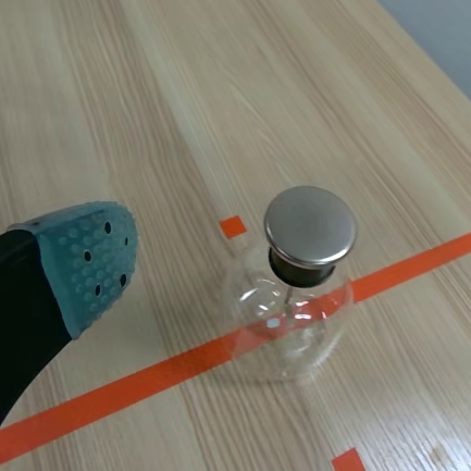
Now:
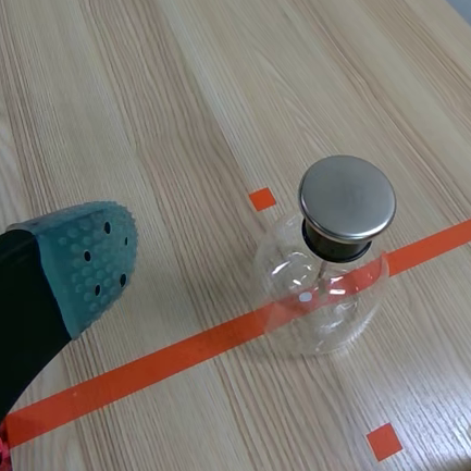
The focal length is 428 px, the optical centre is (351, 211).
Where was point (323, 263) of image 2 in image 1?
[290, 289]
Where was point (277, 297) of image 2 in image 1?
[245, 323]
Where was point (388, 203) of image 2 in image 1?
[349, 231]
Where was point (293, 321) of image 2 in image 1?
[260, 346]
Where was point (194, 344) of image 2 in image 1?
[160, 370]
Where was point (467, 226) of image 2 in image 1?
[431, 254]
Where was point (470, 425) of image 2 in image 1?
[433, 449]
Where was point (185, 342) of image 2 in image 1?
[151, 368]
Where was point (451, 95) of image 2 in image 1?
[418, 128]
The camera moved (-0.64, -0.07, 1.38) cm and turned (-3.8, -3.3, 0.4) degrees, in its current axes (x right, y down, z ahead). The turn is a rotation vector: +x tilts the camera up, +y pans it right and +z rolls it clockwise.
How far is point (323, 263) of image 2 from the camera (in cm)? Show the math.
Same point in image 1: (290, 289)
Lens distortion: small
With the camera's turn undone = (290, 289) rotated by (3.8, 3.3, -0.4) degrees = (316, 260)
Disparity in x = 316 - 323 = -7 px, too small to triangulate
Depth ≈ 24.2 cm
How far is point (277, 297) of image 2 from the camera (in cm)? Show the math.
Same point in image 1: (245, 323)
Lens distortion: small
With the camera's turn undone = (245, 323) rotated by (3.8, 3.3, -0.4) degrees = (273, 293)
Disparity in x = 273 - 277 = -4 px, too small to triangulate
Depth ≈ 32.8 cm
